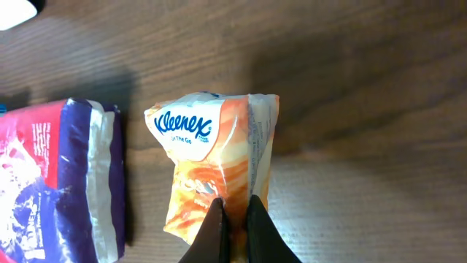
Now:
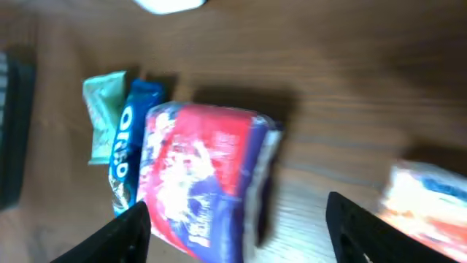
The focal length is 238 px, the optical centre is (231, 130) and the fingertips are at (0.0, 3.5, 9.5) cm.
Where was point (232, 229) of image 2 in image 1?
[63, 227]
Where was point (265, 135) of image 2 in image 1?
[90, 116]
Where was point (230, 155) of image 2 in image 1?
[48, 144]
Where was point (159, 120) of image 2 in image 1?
out of view
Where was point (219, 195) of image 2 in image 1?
[44, 192]
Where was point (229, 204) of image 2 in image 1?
[55, 199]
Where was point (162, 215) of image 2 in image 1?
out of view
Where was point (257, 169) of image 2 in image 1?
[86, 154]
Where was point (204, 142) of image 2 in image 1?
[23, 139]
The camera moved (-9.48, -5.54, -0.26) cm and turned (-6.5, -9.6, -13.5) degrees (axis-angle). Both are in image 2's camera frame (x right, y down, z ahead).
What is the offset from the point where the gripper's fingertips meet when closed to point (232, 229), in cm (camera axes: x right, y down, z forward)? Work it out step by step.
Same point in image 1: (63, 227)
Lens distortion: small
Without the rotation = (63, 227) rotated by (6.5, 9.6, 13.5) degrees = (108, 157)
Parallax in x = 108 − 232 = -124 px
Pixels from centre = 108 − 231 = -123 px
Depth = (focal length × move right − pixels from centre × move ahead) / parallax = (238 × (-9.48) − (-123) × (-0.26)) / (-124) = (-2256.24 − 31.98) / (-124) = -2288.22 / (-124) = 18.5 cm
Right of the camera = (x − centre x) × depth / focal length = (232 − 231) × 18.5 / 238 = 0.1 cm
Down from the camera = (y − centre y) × depth / focal length = (229 − 130) × 18.5 / 238 = 7.7 cm
Offset = (right, down, depth) − fingertips = (0.1, 7.7, 18.5) − (0.0, 3.5, 9.5) = (0.1, 4.2, 9.0) cm
Between the fingers? no
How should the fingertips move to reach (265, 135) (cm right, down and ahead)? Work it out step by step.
Same point in image 1: (90, 116)
Lens distortion: small
Without the rotation = (90, 116) rotated by (6.5, 9.6, 13.5) degrees = (147, 65)
Parallax in x = 147 − 265 = -118 px
Pixels from centre = 147 − 231 = -84 px
Depth = (focal length × move right − pixels from centre × move ahead) / parallax = (238 × (-9.48) − (-84) × (-0.26)) / (-118) = (-2256.24 − 21.84) / (-118) = -2278.08 / (-118) = 19.3 cm
Right of the camera = (x − centre x) × depth / focal length = (265 − 231) × 19.3 / 238 = 2.8 cm
Down from the camera = (y − centre y) × depth / focal length = (135 − 130) × 19.3 / 238 = 0.4 cm
Offset = (right, down, depth) − fingertips = (2.8, 0.4, 19.3) − (0.0, 3.5, 9.5) = (2.8, -3.1, 9.8) cm
Between the fingers? no
